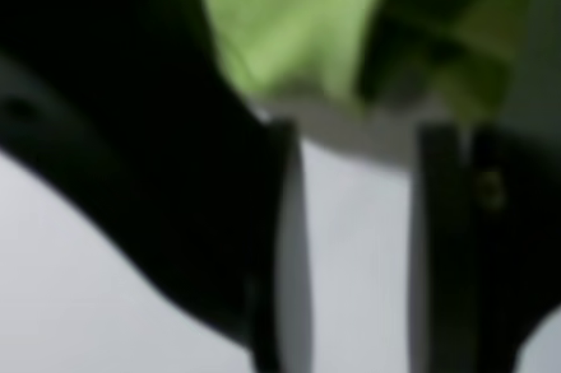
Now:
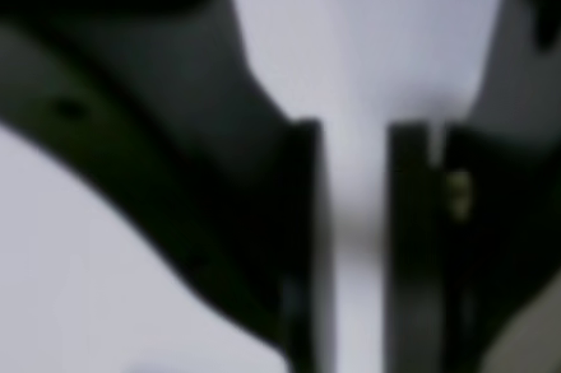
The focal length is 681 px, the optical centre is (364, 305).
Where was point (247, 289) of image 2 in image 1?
on the gripper
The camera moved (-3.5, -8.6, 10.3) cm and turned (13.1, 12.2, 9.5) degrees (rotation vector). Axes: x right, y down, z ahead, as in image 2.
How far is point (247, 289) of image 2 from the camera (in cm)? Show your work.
Match in image 1: it moves with the camera, so can't triangulate
Depth ≈ 8.7 cm
